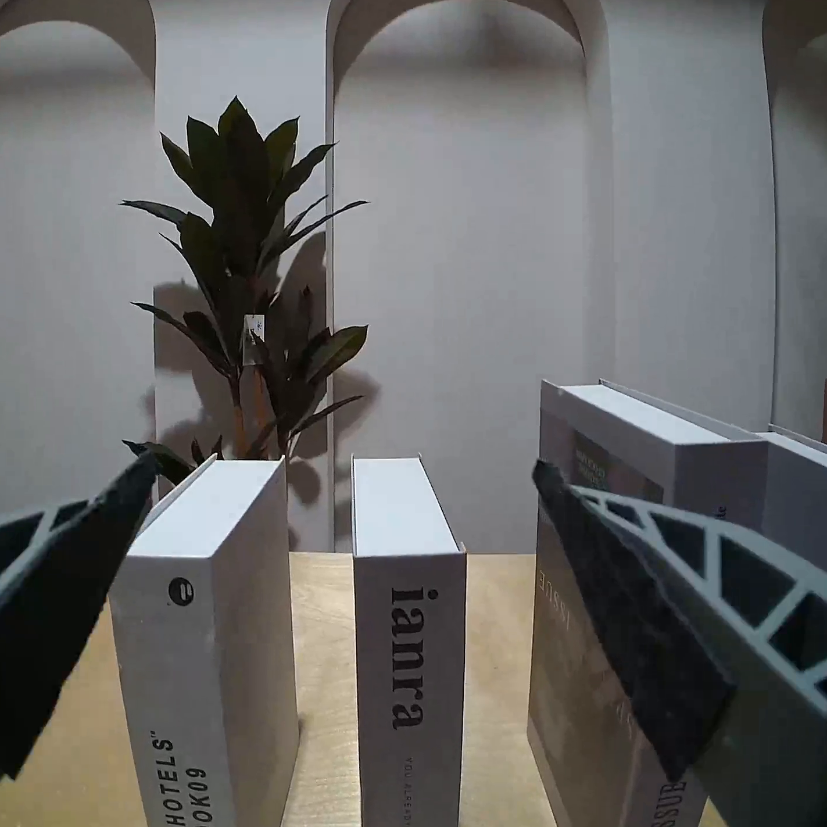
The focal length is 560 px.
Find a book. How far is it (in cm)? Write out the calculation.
Pixel: (407, 554)
Edge pixels: (356, 686), (463, 684)
Size in pixels = sqrt((463 - 356)^2 + (686 - 684)^2) = 107 px
Physical size ≈ 4.5 cm
Depth = focal length * physical size / size in pixels = 560 * 4.5 / 107 = 23.6 cm
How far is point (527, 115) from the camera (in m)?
1.696
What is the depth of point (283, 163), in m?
1.299
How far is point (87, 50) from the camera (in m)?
1.740
